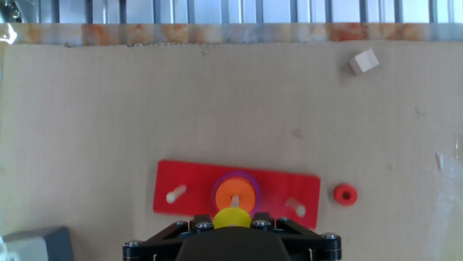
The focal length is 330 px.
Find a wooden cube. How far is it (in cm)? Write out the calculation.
Position in the image: (364, 62)
Opposite edges: (359, 54), (368, 70)
Span in pixels = sqrt((368 - 359)**2 + (70 - 54)**2) = 18 px
True span ~ 1.9 cm
Distance from the camera = focal length * true span / span in pixels = 330 * 1.9 / 18 = 34.8 cm
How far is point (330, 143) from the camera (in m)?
0.366
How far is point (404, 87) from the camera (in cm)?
36.6
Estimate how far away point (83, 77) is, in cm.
37.2
